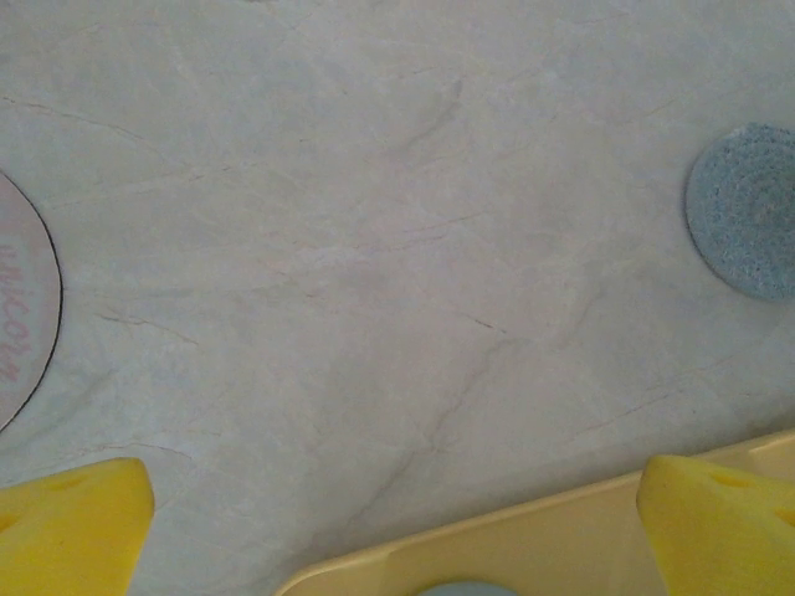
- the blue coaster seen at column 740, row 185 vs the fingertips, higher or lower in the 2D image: higher
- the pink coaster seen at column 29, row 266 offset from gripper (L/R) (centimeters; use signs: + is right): -18.2
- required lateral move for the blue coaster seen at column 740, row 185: right
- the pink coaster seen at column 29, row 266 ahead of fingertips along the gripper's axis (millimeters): 158
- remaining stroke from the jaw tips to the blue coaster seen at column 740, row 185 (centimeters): 20.9
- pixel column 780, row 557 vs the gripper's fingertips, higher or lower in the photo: lower
